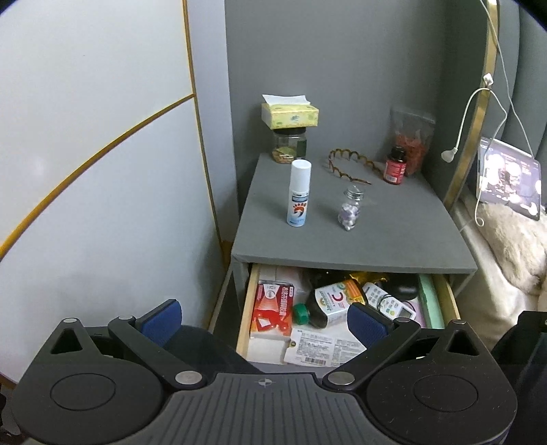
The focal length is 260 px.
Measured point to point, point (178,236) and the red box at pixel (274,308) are 25.1 centimetres apart.
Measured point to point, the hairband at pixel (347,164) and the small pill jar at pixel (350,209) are 28.1 centimetres apart.
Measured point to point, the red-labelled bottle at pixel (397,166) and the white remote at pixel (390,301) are 33.6 centimetres apart.
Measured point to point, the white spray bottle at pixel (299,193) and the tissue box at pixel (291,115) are 26.1 centimetres apart.
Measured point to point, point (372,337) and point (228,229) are 75.2 centimetres apart.
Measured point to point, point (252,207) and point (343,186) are 23.7 centimetres apart.
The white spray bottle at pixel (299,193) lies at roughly 42.7 centimetres from the camera.
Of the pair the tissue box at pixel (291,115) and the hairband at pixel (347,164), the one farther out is the hairband.
